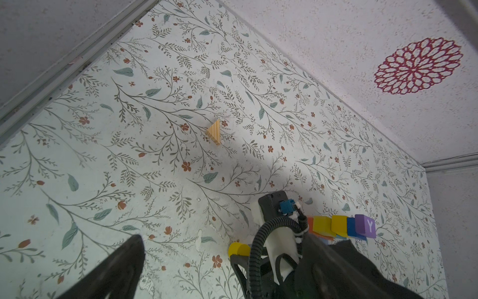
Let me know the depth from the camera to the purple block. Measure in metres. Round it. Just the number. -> 0.28
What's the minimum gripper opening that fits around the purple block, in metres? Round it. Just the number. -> 0.03
